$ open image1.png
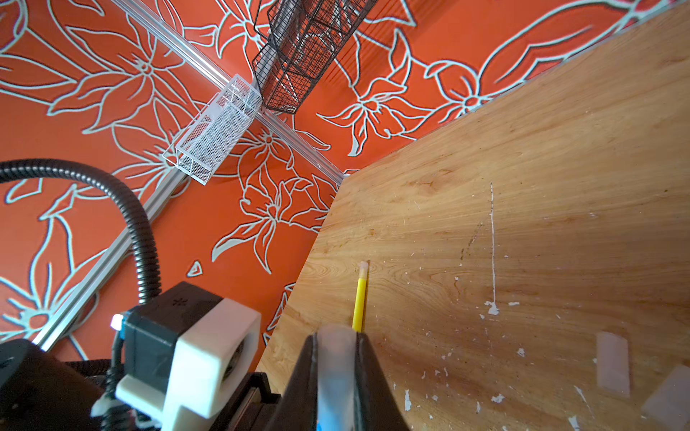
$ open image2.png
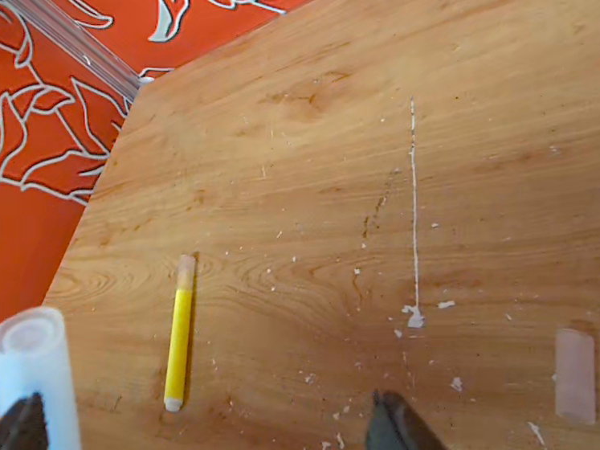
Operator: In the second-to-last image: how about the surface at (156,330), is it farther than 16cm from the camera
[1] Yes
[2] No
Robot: 2
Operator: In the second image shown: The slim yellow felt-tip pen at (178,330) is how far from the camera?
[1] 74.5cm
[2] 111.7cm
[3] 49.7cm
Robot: 3
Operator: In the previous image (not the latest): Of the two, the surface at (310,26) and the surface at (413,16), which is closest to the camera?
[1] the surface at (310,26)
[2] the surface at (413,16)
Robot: 2
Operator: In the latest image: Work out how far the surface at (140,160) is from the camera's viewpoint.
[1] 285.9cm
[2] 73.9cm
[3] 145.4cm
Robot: 2
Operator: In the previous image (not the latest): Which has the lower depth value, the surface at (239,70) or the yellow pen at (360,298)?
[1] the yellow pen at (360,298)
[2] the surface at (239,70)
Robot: 1
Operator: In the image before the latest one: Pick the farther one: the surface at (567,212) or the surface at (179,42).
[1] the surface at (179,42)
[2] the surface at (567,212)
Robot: 1
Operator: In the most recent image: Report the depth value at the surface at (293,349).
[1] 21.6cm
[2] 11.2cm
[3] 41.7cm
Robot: 3
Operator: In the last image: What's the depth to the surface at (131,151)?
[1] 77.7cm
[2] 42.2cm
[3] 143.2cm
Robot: 1
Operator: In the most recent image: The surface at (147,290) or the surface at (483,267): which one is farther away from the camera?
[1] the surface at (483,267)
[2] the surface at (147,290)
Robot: 2
